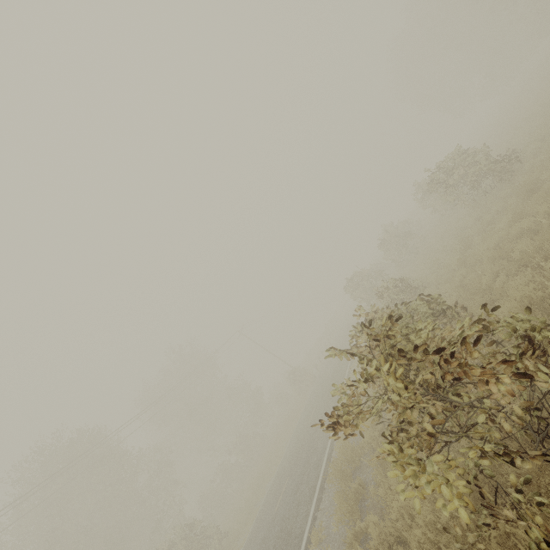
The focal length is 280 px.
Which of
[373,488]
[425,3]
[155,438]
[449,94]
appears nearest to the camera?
[373,488]

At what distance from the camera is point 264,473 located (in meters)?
20.1

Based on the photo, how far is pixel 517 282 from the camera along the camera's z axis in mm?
6727

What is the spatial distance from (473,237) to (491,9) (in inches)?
997

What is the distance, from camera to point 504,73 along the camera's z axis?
3075 cm

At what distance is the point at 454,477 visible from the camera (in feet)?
10.2

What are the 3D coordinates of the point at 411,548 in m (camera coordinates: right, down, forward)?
(2.30, 4.63, 4.65)

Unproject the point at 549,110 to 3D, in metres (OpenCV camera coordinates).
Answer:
(14.29, -8.57, 14.31)

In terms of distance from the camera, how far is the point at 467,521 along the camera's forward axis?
2.78m

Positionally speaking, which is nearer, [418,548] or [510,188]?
[418,548]

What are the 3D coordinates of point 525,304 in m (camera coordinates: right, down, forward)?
(5.26, 0.62, 5.77)

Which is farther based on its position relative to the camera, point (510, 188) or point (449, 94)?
point (449, 94)

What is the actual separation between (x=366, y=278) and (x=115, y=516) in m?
28.7

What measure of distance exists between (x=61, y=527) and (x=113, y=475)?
14.7ft

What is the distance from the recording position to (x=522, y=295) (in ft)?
19.4

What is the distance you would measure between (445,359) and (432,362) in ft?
2.36

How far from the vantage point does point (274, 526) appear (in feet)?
35.8

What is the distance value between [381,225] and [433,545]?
2907cm

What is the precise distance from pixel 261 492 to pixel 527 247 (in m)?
19.5

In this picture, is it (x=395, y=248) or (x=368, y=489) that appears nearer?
(x=368, y=489)

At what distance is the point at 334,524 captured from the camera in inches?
293

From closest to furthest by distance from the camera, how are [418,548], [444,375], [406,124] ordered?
[444,375] → [418,548] → [406,124]
